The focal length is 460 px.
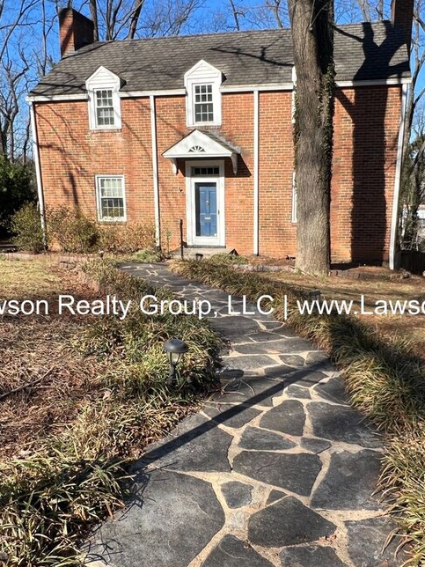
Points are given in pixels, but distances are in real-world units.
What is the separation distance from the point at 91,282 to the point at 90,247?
5775mm

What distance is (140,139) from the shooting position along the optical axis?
1426cm

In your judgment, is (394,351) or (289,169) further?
(289,169)

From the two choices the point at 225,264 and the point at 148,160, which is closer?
the point at 225,264

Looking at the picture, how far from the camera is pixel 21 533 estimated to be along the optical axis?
6.68ft

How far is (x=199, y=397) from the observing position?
3.84 m

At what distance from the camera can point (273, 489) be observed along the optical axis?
2.63 m

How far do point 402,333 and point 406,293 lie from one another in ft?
11.4

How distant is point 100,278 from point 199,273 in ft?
6.62

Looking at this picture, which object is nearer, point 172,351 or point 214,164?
point 172,351

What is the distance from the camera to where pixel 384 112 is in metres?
12.2

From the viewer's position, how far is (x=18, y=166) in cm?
1936

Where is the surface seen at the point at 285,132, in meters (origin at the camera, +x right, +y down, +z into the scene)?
(2.07, -4.24, 13.04)

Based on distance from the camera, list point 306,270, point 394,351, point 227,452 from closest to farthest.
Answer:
point 227,452, point 394,351, point 306,270

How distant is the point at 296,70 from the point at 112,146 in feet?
22.0

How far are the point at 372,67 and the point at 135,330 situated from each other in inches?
441

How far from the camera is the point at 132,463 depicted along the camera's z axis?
2851 mm

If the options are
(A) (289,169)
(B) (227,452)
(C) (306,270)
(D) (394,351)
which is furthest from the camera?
(A) (289,169)

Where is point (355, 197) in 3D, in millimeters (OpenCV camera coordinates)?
(3948, -2361, 12633)

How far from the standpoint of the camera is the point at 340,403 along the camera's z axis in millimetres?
3769

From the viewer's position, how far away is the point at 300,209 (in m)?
10.3

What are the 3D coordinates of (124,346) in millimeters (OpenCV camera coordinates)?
(-854, 617, 4461)

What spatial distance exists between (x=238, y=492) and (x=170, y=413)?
1.04 meters
